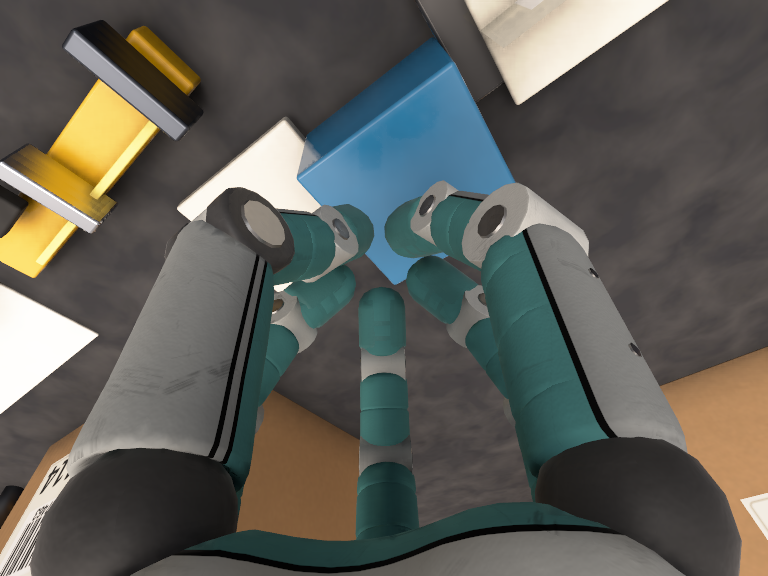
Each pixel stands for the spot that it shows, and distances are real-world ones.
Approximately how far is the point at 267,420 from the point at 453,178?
0.305m

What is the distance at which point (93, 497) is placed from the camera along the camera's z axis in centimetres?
3.8

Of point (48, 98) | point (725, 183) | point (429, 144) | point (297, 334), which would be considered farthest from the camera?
point (725, 183)

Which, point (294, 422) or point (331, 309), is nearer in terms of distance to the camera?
point (331, 309)

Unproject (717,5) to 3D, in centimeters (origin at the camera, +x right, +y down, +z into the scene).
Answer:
(17.9, -15.2, 21.2)

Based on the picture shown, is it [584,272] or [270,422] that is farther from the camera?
[270,422]

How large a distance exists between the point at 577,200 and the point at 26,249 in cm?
38.8

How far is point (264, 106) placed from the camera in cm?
23.3

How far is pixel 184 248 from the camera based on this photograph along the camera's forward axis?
0.213 ft

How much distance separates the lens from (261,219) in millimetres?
76

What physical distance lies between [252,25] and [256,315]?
0.208 metres

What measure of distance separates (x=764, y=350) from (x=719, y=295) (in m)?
0.123

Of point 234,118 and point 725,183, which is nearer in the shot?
point 234,118

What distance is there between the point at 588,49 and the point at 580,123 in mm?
47

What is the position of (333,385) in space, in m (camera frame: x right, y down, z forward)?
(-0.054, 0.104, 0.421)

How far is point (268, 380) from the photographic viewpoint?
0.119m

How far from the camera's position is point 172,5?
19.9 centimetres

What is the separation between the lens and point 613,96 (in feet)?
0.788

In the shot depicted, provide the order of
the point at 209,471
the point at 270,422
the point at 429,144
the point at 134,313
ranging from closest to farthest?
1. the point at 209,471
2. the point at 429,144
3. the point at 134,313
4. the point at 270,422

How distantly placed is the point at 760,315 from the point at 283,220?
1.615 ft

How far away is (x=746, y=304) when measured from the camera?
372mm

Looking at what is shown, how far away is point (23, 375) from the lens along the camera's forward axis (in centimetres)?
37.7

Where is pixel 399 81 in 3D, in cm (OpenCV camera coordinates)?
(0.8, -10.3, 19.7)
